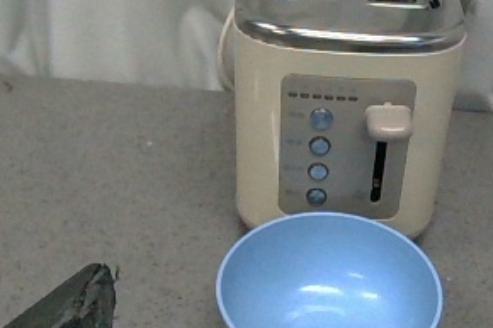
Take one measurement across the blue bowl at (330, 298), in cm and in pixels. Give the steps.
True size ≈ 12.9 cm
Edges: (220, 306), (441, 306)
Size in the image = 441 - 220 = 221 px
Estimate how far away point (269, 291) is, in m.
0.45
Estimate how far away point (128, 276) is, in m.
0.48
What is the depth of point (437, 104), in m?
0.44
